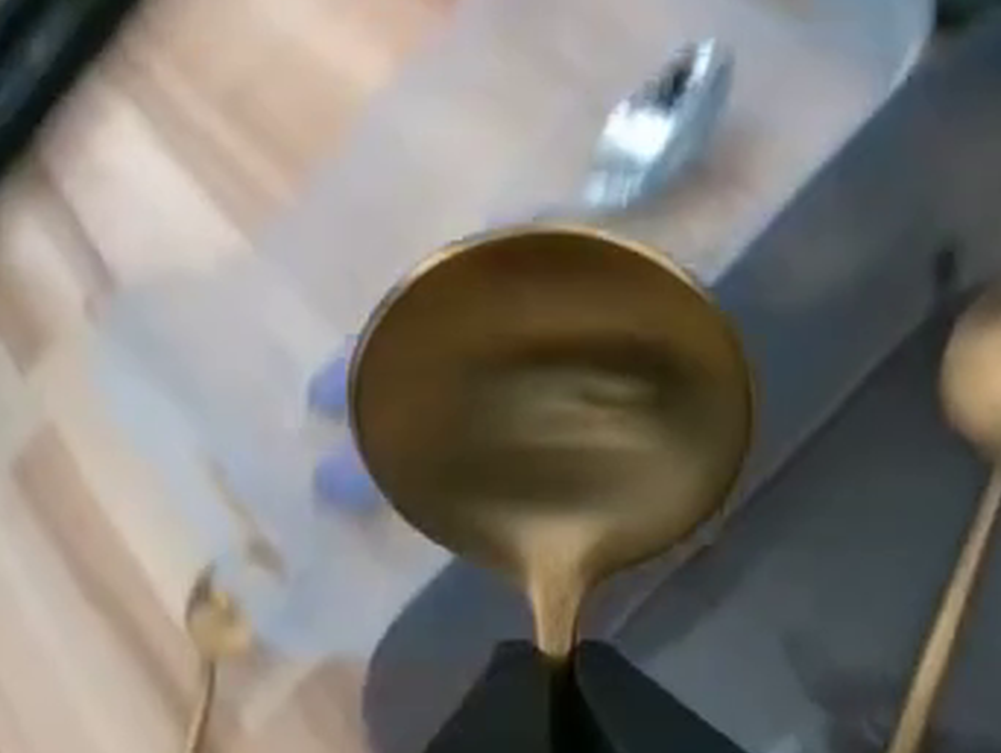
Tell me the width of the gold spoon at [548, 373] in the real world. Something like 4.1 centimetres.
